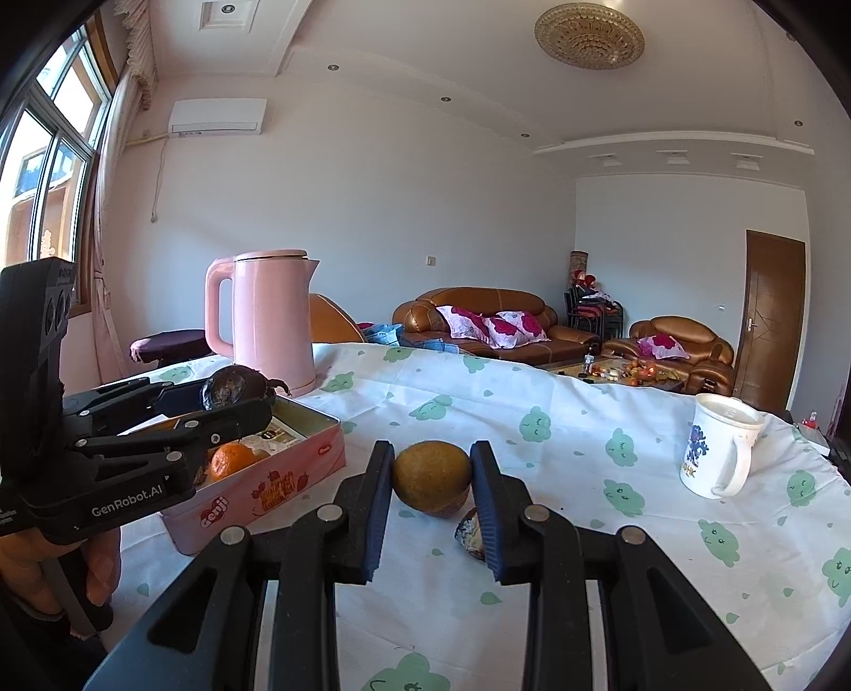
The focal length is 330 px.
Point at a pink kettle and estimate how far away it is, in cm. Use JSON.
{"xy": [273, 344], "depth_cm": 45.3}
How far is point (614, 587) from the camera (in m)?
0.053
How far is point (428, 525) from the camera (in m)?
0.239
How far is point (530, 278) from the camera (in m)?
3.854
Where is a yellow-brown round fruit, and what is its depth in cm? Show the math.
Pixel: (432, 473)
Edges: (392, 468), (469, 484)
Apparent size = √((469 - 392)² + (484 - 468)²) = 79 px
True size ≈ 2.7 cm
Distance from the camera = focal length · true size / apparent size = 330 · 2.7 / 79 = 11.3 cm
